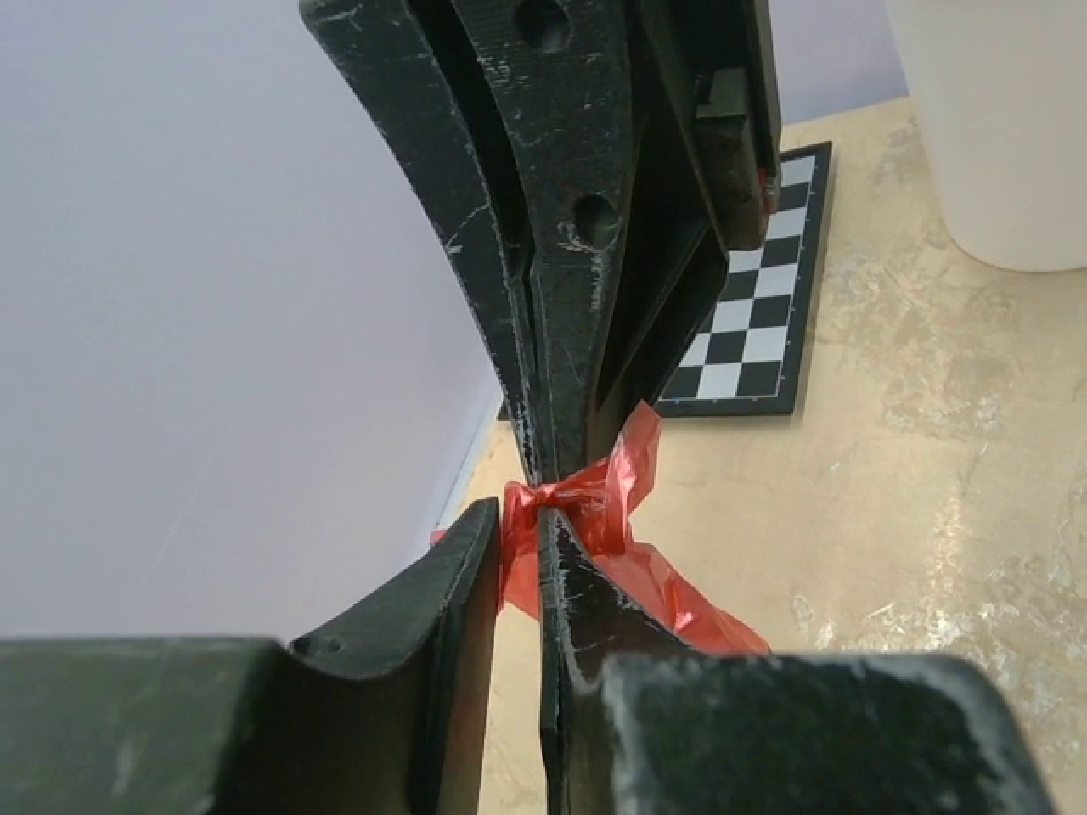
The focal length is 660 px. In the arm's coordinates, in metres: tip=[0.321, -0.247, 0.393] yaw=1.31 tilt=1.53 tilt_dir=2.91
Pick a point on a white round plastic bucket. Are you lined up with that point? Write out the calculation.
White round plastic bucket: at (994, 67)
Where the gripper would land if lowered vertically: (517, 522)
Error right in the picture: about 0.202 m
Error up in the picture: about 0.322 m
Picture right, in the arm's axes = (cos(yaw), sin(yaw)) = (cos(1.31), sin(1.31)) = (0.258, 0.966)
Picture up, in the arm's axes = (-sin(yaw), cos(yaw)) = (-0.966, 0.258)
Move = error right * picture right + error up * picture up = 0.202 * (0.258, 0.966) + 0.322 * (-0.966, 0.258) = (-0.259, 0.278) m
Goal = tip + move = (0.321, -0.247) + (-0.259, 0.278) = (0.062, 0.031) m
Distance to move = sqrt((-0.259)^2 + 0.278^2) = 0.380 m
Lined up (within 0.02 m)? 0.380 >= 0.02, so no
